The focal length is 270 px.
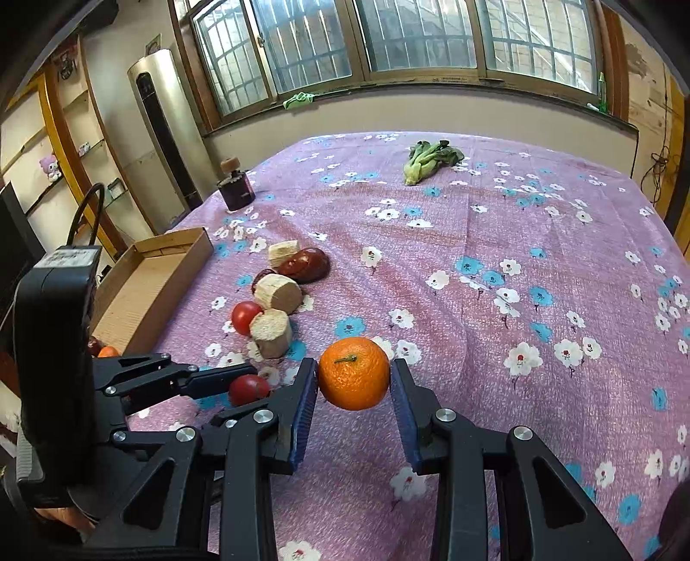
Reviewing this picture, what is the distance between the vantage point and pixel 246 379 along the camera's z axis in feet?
0.509

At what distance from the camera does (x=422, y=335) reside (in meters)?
0.183

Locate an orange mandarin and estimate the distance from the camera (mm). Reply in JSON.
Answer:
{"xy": [355, 373], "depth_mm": 115}

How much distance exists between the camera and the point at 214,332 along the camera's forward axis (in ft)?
0.760

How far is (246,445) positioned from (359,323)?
0.485ft

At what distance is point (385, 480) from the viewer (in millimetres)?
124

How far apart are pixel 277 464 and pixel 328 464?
8.9 centimetres

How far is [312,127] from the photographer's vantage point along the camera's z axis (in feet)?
4.259

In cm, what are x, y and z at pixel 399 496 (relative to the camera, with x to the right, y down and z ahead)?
(2.6, 11.0, 11.6)

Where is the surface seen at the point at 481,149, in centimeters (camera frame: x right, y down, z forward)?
(25.8, -29.4, 42.3)

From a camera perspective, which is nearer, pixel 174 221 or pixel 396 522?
pixel 396 522

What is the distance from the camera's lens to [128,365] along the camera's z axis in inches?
5.12

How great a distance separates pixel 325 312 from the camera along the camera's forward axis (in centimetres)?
21.9

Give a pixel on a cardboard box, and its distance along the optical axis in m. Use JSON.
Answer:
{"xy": [149, 285], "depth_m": 0.314}

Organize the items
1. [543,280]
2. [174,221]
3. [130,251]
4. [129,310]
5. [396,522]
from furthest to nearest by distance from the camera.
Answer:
[174,221], [130,251], [129,310], [543,280], [396,522]

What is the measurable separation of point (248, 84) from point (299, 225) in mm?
2019

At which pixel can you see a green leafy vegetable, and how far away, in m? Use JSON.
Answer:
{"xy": [427, 162], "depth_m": 0.360}

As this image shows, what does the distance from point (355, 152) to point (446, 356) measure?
0.493 metres

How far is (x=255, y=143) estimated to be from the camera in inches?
60.32

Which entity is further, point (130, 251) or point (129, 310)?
point (130, 251)

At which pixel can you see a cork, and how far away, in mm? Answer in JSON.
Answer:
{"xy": [230, 165], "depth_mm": 388}
